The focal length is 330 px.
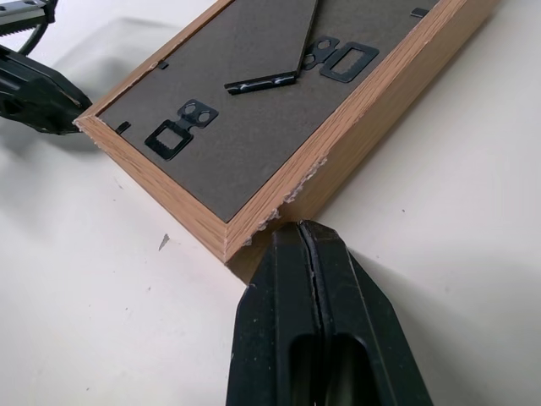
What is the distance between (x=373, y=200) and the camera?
116 millimetres

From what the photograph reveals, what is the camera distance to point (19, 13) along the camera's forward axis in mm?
202

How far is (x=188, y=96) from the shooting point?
0.486 feet

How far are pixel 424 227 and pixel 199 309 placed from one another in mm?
80

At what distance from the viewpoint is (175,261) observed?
12.9 cm

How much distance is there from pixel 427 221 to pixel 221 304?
7.3cm

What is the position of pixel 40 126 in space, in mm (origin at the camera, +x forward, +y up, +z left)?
(190, 44, 130)

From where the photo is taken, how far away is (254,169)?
109mm

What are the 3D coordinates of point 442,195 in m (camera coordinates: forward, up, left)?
(0.110, 0.002, -0.059)

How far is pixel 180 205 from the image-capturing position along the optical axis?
0.362ft

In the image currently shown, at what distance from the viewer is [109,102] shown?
165 mm

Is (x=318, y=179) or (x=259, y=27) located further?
(x=259, y=27)

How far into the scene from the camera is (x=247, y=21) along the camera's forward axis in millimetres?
159

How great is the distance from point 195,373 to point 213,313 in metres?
0.019

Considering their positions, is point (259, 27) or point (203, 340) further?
point (259, 27)

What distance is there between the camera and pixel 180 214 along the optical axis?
10.8 cm

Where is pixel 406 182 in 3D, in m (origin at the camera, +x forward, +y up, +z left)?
(0.116, 0.007, -0.049)

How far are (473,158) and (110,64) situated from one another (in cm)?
23.9

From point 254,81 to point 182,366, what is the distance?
10.6cm
